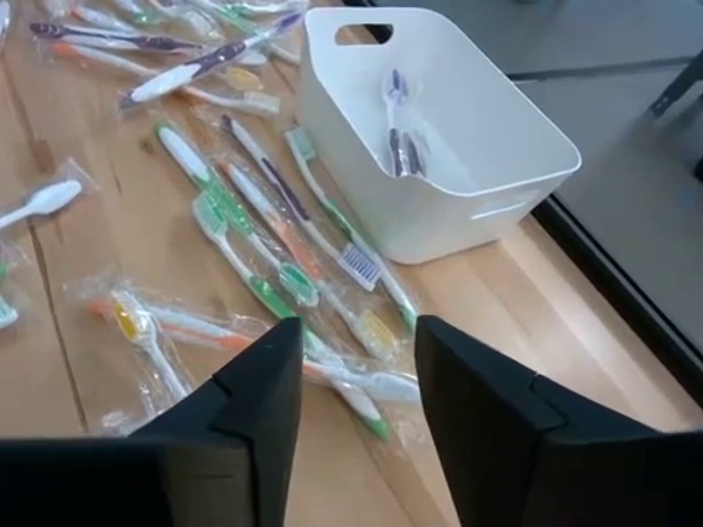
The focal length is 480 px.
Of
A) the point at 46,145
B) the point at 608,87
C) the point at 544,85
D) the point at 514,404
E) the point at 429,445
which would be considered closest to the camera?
the point at 514,404

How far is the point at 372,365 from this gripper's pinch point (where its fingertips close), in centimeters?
16.8

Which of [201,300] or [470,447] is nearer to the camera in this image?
[470,447]

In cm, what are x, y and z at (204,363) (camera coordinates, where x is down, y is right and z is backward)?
(5.3, -7.8, -24.7)

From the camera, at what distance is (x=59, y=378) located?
0.731ft

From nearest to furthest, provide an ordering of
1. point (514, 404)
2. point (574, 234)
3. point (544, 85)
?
point (514, 404)
point (574, 234)
point (544, 85)

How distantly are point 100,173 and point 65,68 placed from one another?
11.5cm

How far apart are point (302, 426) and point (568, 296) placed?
0.226 metres

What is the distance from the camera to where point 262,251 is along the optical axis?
299 millimetres

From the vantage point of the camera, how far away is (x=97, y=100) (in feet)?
1.106

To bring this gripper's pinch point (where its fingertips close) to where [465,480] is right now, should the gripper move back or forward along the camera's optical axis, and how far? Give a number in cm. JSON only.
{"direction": "back", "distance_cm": 2.8}

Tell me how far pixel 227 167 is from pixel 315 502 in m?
0.219

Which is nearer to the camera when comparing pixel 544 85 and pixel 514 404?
pixel 514 404

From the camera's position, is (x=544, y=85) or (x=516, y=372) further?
(x=544, y=85)

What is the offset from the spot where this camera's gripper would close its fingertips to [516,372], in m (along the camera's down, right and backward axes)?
(0.000, 0.023, 0.031)

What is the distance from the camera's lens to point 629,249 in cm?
182.7

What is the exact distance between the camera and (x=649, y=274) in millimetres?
1775

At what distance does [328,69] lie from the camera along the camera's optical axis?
0.379 meters

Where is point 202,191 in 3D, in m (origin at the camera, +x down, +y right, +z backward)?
(-0.048, -0.099, -0.312)

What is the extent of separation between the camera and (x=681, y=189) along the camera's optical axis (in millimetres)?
2186

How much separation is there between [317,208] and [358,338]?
10.1 cm

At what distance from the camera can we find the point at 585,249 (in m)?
0.383

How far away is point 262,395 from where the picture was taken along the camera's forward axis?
6.8 cm

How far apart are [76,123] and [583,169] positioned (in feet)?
6.971

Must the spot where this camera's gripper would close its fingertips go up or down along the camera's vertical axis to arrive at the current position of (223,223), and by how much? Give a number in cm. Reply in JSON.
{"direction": "up", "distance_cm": 4.3}

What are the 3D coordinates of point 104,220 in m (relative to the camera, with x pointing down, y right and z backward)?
(-0.026, -0.150, -0.281)

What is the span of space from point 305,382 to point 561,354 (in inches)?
7.02
